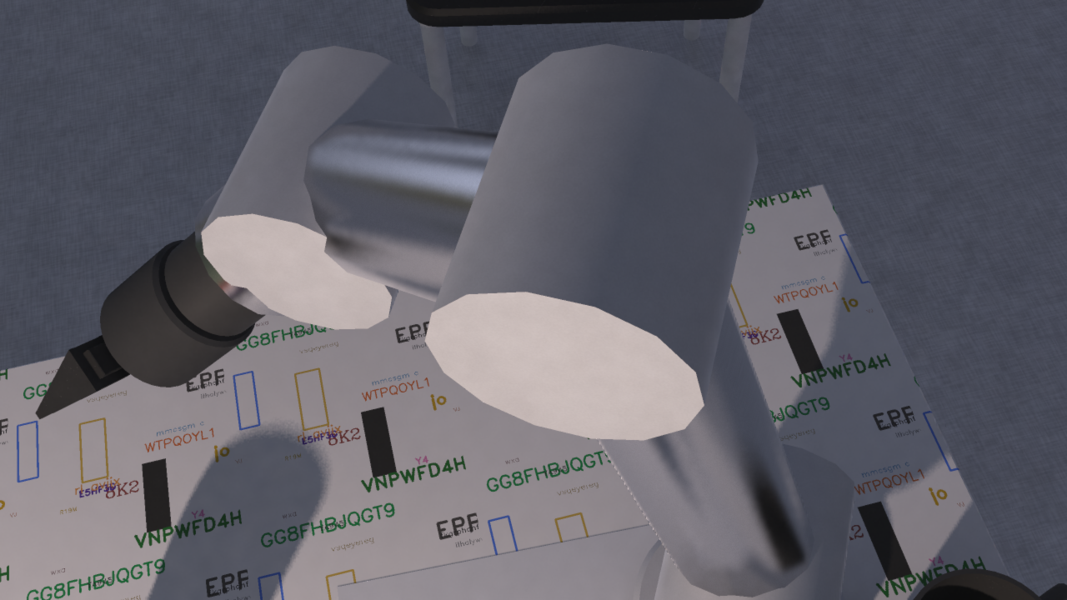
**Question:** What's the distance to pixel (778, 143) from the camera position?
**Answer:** roughly 1848 mm

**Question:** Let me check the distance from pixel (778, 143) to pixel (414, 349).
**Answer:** roughly 1117 mm

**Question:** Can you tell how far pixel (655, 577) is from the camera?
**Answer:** roughly 746 mm

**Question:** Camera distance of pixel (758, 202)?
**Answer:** roughly 941 mm

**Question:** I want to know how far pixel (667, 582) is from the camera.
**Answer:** roughly 637 mm

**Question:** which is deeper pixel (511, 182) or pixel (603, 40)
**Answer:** pixel (603, 40)

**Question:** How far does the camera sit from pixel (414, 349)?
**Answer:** roughly 881 mm

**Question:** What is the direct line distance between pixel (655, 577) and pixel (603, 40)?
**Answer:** roughly 1382 mm

